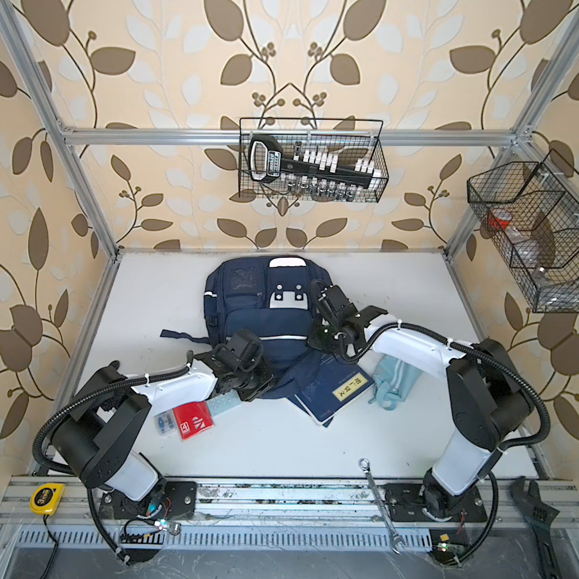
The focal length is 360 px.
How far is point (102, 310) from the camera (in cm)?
109.8
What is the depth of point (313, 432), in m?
0.86
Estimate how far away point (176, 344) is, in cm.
100.4
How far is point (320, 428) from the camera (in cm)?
85.7
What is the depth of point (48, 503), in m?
0.73
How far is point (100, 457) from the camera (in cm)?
43.5
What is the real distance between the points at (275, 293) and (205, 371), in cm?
47.0
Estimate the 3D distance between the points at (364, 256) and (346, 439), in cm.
61.3
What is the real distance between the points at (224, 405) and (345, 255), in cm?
65.2
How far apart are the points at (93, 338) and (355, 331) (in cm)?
75.5
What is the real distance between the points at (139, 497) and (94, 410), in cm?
22.5
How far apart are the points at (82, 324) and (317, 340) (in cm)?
73.5
